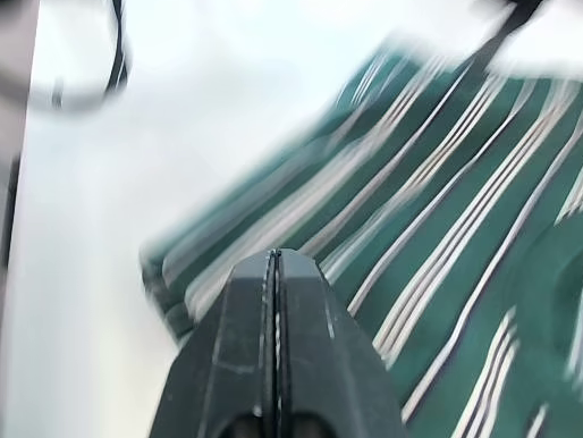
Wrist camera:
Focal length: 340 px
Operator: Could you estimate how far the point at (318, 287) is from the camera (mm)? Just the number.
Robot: 70
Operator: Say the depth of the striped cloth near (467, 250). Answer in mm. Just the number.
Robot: 181
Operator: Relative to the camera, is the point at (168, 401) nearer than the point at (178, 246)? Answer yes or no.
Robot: Yes
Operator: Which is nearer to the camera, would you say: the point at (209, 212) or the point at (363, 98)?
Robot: point at (209, 212)
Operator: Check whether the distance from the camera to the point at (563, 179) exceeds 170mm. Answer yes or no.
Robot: Yes
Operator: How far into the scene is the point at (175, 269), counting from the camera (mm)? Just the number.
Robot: 192
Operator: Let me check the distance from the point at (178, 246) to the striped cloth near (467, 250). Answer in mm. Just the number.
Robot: 158
